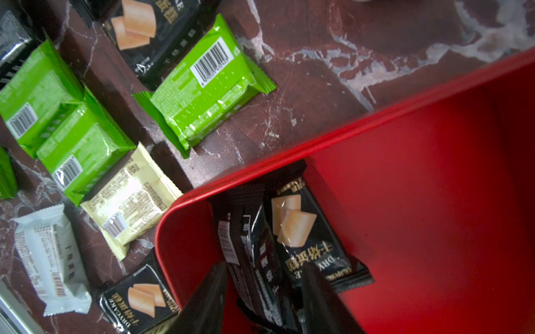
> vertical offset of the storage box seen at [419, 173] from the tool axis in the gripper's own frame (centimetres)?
up 3.1 cm
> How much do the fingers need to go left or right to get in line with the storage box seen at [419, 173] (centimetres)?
right 9.6 cm
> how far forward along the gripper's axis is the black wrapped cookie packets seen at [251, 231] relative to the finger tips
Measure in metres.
approx. 0.015 m
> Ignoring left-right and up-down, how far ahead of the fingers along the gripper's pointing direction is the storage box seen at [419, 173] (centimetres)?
approx. 3.9 cm
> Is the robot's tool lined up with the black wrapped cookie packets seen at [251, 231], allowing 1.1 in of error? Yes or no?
yes
